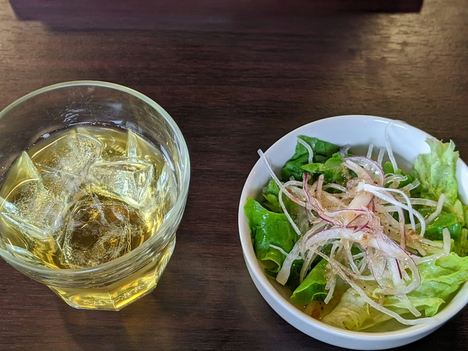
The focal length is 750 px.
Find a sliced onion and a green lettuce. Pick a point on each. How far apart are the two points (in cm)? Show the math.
Sliced onion: pixel (370, 300), depth: about 32.5 cm
Green lettuce: pixel (269, 234), depth: about 33.8 cm
Difference in the image plane: about 5.1 cm
Depth difference = 33.8 - 32.5 = 1.3 cm
Distance = sqrt(difference in the image plane^2 + depth difference^2) = sqrt(5.1^2 + 1.3^2) = 5.3 cm
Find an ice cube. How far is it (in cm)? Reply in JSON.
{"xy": [96, 232], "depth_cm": 33.9}
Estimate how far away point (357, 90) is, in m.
0.432
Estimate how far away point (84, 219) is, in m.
0.343
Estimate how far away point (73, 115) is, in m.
0.367
